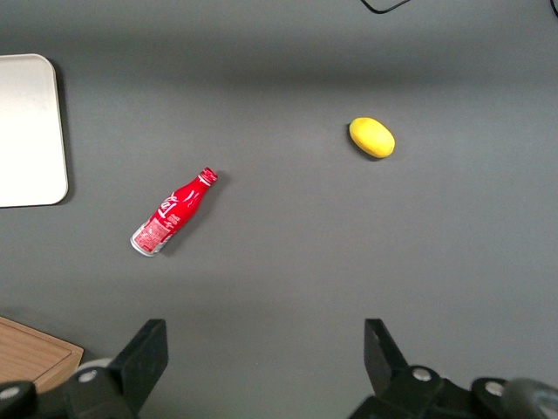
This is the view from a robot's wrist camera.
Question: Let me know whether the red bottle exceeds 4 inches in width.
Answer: No

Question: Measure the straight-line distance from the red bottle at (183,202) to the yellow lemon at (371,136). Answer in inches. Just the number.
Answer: 12.2

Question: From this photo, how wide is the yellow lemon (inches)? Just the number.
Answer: 1.9

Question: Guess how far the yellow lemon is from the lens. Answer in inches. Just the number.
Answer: 21.1

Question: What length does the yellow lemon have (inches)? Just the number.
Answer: 3.0

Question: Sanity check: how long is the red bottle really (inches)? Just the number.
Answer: 7.0

